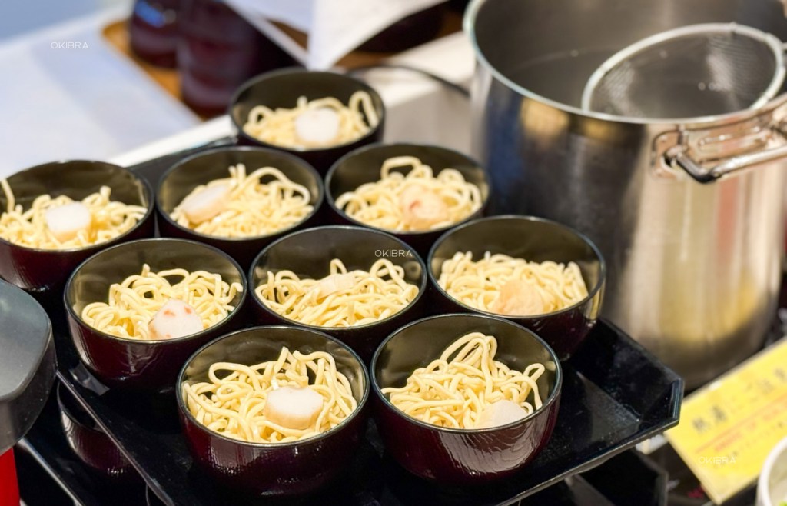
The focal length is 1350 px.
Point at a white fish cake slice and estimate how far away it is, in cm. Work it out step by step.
Location: (293, 407)
Edges: (263, 408), (322, 407)
Size in pixels = sqrt((322 - 263)**2 + (408 - 407)**2) = 59 px
Real size ~ 3.5 cm
Distance from the camera = focal length * real size / size in pixels = 1350 * 3.5 / 59 = 80.1 cm
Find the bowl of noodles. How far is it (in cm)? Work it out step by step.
Location: (464, 397)
Edges: (373, 396), (559, 397)
Size in pixels = sqrt((559 - 373)**2 + (397 - 396)**2) = 186 px
Real size ~ 11.5 cm
Distance from the camera = focal length * real size / size in pixels = 1350 * 11.5 / 186 = 83.5 cm
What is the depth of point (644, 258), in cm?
99.6
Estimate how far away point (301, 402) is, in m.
0.809
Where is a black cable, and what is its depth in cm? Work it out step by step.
Location: (416, 70)
Edges: (347, 71), (468, 91)
Size in pixels = sqrt((468 - 347)**2 + (91 - 71)**2) = 123 px
Real size ~ 11.1 cm
Distance from the camera = focal length * real size / size in pixels = 1350 * 11.1 / 123 = 121.8 cm
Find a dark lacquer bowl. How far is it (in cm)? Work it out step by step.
Location: (270, 457)
Edges: (257, 327), (290, 494)
Size in pixels = sqrt((290 - 257)**2 + (494 - 327)**2) = 170 px
Real size ~ 9.8 cm
Distance from the camera = focal length * real size / size in pixels = 1350 * 9.8 / 170 = 77.8 cm
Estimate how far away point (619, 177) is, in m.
0.956
